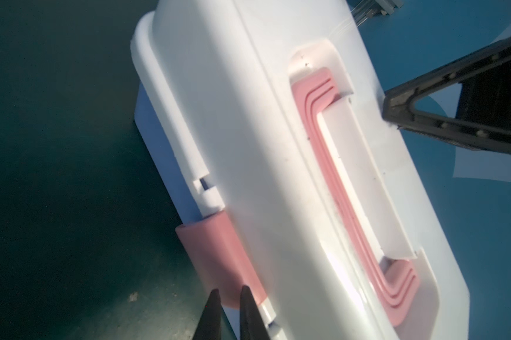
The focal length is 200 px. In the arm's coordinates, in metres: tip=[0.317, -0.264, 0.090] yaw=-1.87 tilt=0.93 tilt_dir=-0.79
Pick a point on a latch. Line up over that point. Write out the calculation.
Latch: at (212, 253)
Where the gripper would land: (223, 290)
Error right in the picture ≈ -0.008 m
Error up in the picture ≈ 0.018 m
Picture right, in the arm's axes = (cos(yaw), sin(yaw)) = (cos(-1.87), sin(-1.87)) = (-0.295, -0.956)
Picture up, in the arm's axes = (-sin(yaw), cos(yaw)) = (0.956, -0.295)
Move = error right × picture right + error up × picture up = -0.008 × (-0.295, -0.956) + 0.018 × (0.956, -0.295) = (0.020, 0.002) m
Goal = tip + move = (0.317, -0.264) + (0.020, 0.002) = (0.337, -0.262) m
Distance to move = √(0.020² + 0.002²) = 0.02010 m
Lined up to begin with (within 0.02 m)? 0.02010 ≥ 0.02, so no
